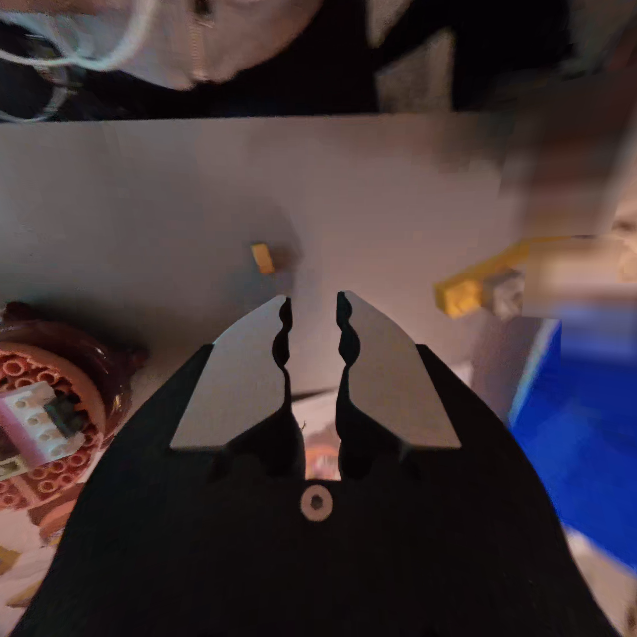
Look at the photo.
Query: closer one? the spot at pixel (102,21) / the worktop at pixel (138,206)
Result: worktop at pixel (138,206)
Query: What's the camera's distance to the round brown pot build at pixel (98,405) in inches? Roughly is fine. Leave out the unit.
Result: 5
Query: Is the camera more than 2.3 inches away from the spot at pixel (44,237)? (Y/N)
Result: Y.
